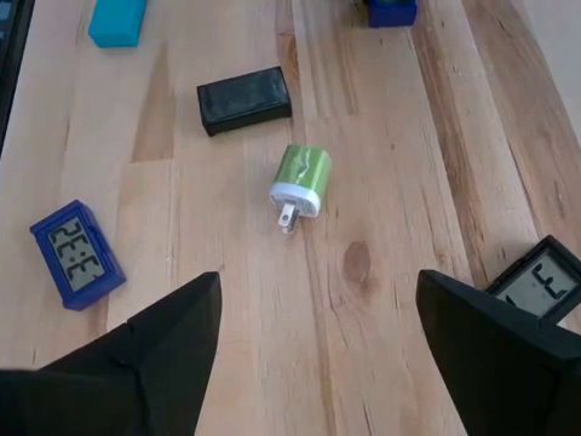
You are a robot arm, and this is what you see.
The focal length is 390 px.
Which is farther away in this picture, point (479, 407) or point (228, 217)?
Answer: point (228, 217)
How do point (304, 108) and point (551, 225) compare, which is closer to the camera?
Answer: point (551, 225)
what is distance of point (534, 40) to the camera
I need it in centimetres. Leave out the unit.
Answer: 28.6
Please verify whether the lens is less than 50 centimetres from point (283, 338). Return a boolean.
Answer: True
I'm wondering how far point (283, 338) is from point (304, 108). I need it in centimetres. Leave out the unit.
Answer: 15.9
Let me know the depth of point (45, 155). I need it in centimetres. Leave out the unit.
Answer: 28.7
